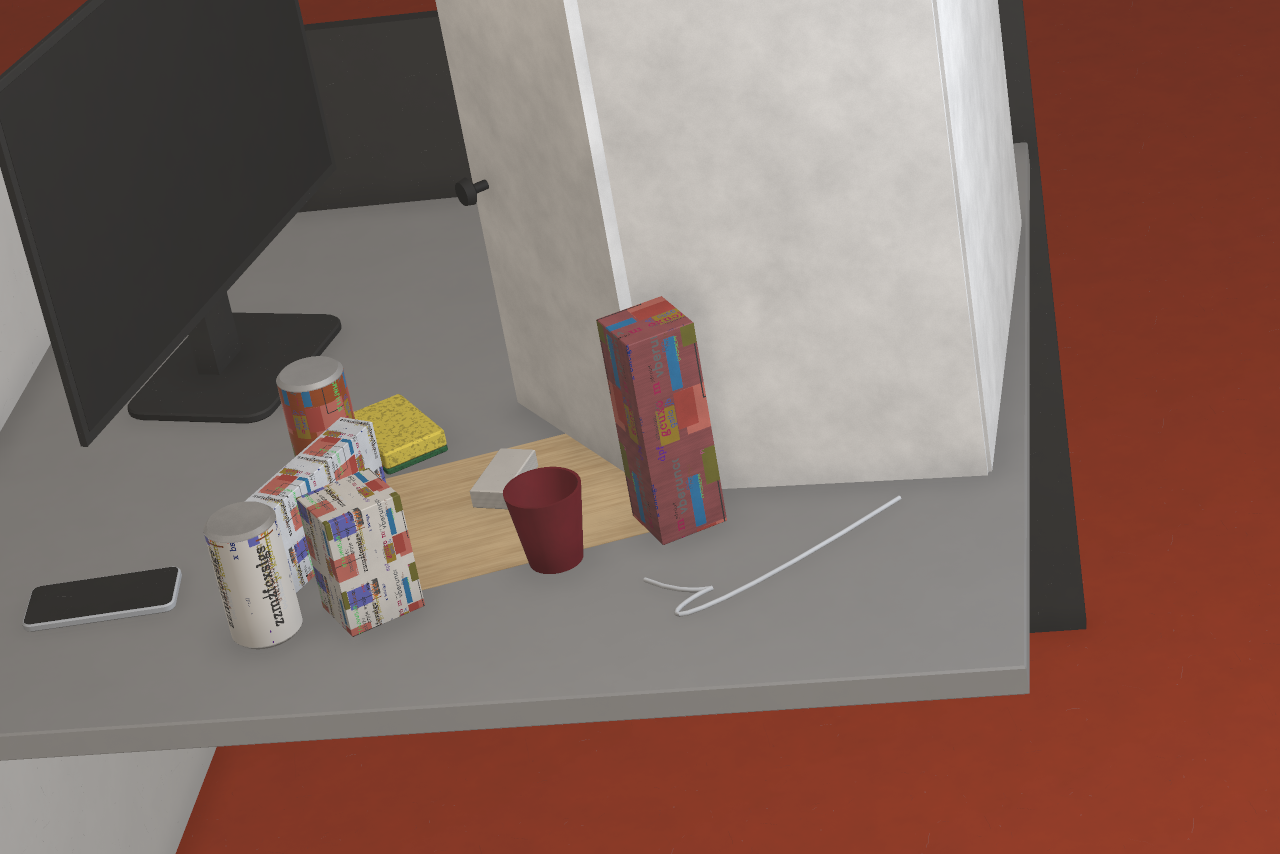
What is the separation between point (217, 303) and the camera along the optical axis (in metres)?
3.200

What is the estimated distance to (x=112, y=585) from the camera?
2868mm

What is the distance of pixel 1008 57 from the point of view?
11.035ft

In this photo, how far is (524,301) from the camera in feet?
9.682

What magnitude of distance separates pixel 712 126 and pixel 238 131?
2.407 ft

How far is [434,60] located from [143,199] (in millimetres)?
525

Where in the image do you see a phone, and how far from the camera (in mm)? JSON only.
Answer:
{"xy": [102, 599], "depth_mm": 2848}

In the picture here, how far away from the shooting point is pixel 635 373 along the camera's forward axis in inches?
106.29

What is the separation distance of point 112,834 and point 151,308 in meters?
0.699

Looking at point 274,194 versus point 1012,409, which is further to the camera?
point 274,194

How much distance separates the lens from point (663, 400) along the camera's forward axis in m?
2.724

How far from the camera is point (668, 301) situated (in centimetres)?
276.4

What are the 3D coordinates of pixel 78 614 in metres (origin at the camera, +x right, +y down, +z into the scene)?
(-0.525, 0.175, 2.832)

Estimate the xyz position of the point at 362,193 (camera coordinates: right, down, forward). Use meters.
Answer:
(-0.324, -0.273, 3.539)

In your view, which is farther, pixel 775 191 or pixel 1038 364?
pixel 1038 364

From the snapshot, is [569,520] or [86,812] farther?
[86,812]

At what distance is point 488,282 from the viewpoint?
3321 mm

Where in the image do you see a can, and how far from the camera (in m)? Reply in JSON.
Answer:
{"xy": [253, 574], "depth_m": 2.701}

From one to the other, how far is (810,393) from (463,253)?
2.361ft
